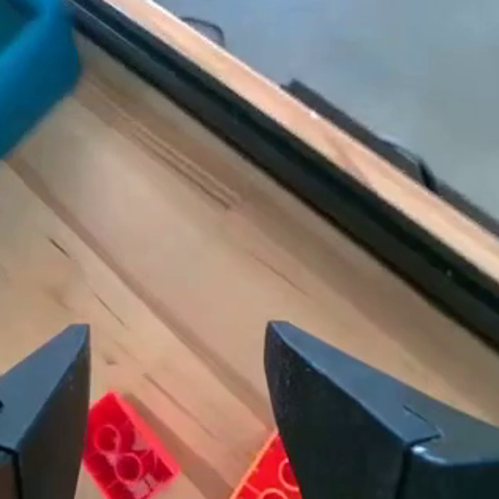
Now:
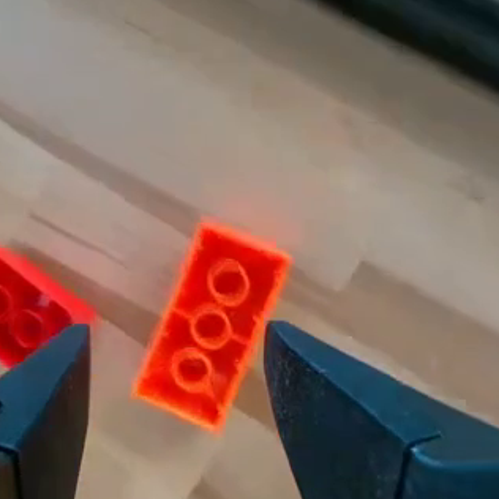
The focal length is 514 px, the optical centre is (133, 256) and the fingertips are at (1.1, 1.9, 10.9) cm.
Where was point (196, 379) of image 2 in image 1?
out of view
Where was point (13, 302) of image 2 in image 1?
[120, 442]
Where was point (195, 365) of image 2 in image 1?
out of view
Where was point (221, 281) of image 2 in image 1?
[287, 470]
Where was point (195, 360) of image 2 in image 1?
out of view
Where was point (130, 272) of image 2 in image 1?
[214, 443]
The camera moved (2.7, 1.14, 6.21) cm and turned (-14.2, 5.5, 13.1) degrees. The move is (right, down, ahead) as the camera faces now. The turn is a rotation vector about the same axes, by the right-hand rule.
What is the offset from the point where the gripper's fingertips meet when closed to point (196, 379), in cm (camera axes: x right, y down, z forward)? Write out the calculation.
In image 1: out of view, so can't triangulate
Depth by eye ≈ 17.3 cm
Right of the camera = (x − centre x) × depth / focal length = (196 − 133) × 17.3 / 514 = 2.1 cm
Down from the camera = (y − centre y) × depth / focal length = (379 − 256) × 17.3 / 514 = 4.1 cm
Offset = (right, down, depth) − fingertips = (2.1, 4.1, 17.3) − (1.1, 1.9, 10.9) = (1.0, 2.2, 6.4) cm
If I closed now, would that point be between the fingertips? no
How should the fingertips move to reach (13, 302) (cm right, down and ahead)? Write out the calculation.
In image 1: (120, 442)
Lens distortion: small
Corrected for the turn = (120, 442) rotated by (14.2, -5.5, -13.1) degrees = (99, 312)
Parallax in x = 99 − 13 = 86 px
Pixels from centre = 99 − 133 = -34 px
Depth = (focal length × move right − pixels from centre × move ahead) / parallax = (514 × 2.7 − (-34) × 6.21) / 86 = (1387.8 − (-211.14)) / 86 = 1598.94 / 86 = 18.6 cm
Right of the camera = (x − centre x) × depth / focal length = (13 − 133) × 18.6 / 514 = -4.3 cm
Down from the camera = (y − centre y) × depth / focal length = (302 − 256) × 18.6 / 514 = 1.7 cm
Offset = (right, down, depth) − fingertips = (-4.3, 1.7, 18.6) − (1.1, 1.9, 10.9) = (-5.4, -0.2, 7.7) cm
If I closed now, would that point be between the fingertips? no
